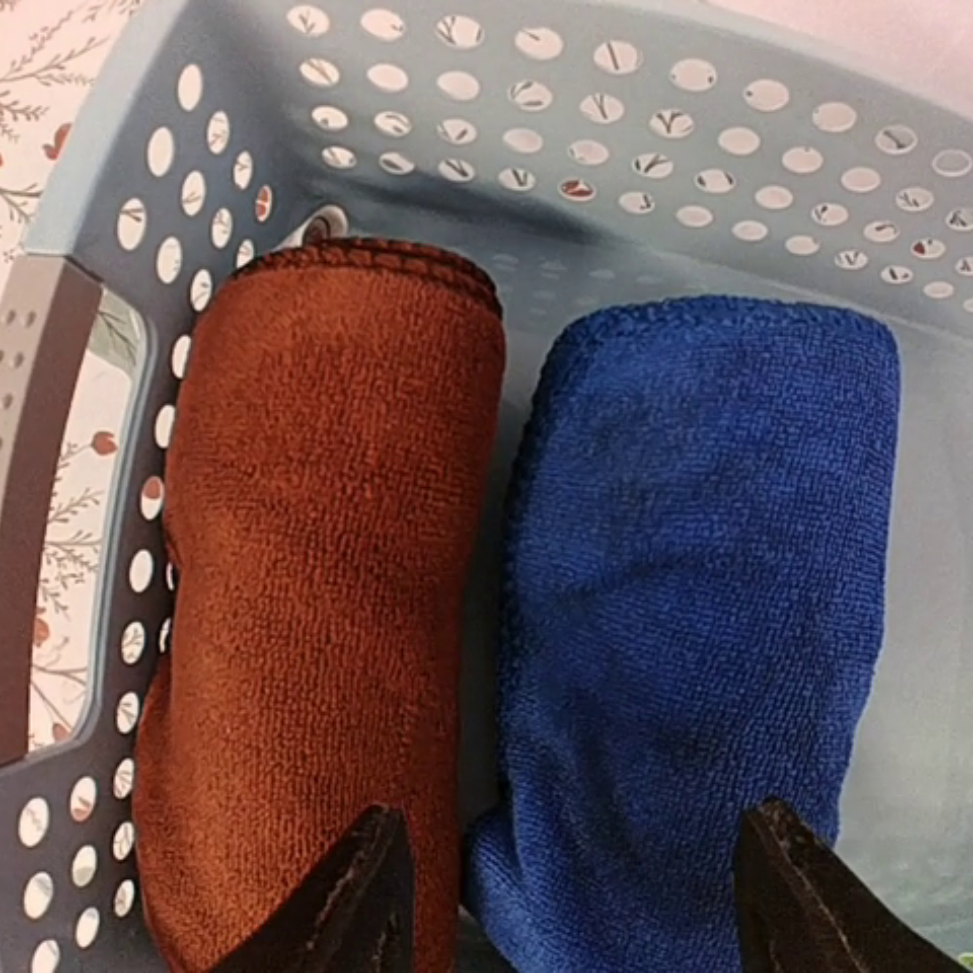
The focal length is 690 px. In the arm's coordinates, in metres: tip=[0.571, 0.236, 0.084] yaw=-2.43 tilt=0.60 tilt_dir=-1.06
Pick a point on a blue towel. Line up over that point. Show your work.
Blue towel: pixel (694, 572)
Spot straight below the gripper: (562, 805)
Gap right in the image ≈ 0.021 m
Gap up in the image ≈ 0.038 m
Image right, in the arm's axes = (cos(yaw), sin(yaw)) = (cos(-2.43), sin(-2.43)) = (-0.757, -0.653)
Image up, in the arm's axes = (-sin(yaw), cos(yaw)) = (0.653, -0.757)
Move = gap right × image right + gap up × image up = 0.021 × (-0.757, -0.653) + 0.038 × (0.653, -0.757) = (0.009, -0.042) m
Target = tip + move = (0.571, 0.236) + (0.009, -0.042) = (0.580, 0.194) m
Distance to move = √(0.009² + (-0.042)²) = 0.043 m
Already lined up (within 0.02 m)? 0.043 ≥ 0.02, so no
